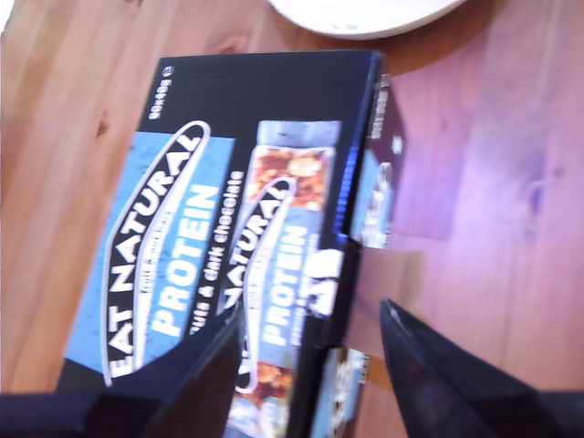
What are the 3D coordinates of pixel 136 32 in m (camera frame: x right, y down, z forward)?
(-0.160, -0.190, 0.411)

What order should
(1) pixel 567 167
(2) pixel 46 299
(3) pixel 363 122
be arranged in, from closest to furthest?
(3) pixel 363 122 → (1) pixel 567 167 → (2) pixel 46 299

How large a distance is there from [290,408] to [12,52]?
53.5 cm

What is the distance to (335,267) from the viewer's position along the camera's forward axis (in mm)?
181

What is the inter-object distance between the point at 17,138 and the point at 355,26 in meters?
0.37

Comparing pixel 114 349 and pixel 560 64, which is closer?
pixel 114 349

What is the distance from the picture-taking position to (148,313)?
0.21m

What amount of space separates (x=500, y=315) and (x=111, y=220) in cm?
23.0

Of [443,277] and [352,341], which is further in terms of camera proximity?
[443,277]

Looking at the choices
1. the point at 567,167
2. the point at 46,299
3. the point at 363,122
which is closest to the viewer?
the point at 363,122

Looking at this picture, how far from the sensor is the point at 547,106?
25.3 cm

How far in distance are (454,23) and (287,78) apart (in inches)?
5.93

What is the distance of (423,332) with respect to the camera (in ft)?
0.35

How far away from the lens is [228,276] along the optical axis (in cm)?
20.0

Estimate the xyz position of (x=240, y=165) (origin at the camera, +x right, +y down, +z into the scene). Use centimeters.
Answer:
(-3.0, -3.0, 21.3)

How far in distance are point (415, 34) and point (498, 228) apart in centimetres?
15.2

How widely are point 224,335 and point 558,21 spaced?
0.947 feet

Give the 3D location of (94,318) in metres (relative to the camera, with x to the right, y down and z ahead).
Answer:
(-0.112, 0.051, 0.227)

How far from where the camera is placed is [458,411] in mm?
80

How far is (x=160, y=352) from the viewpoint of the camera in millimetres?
205

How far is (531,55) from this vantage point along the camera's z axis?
26.4 centimetres

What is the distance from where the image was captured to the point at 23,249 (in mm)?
400
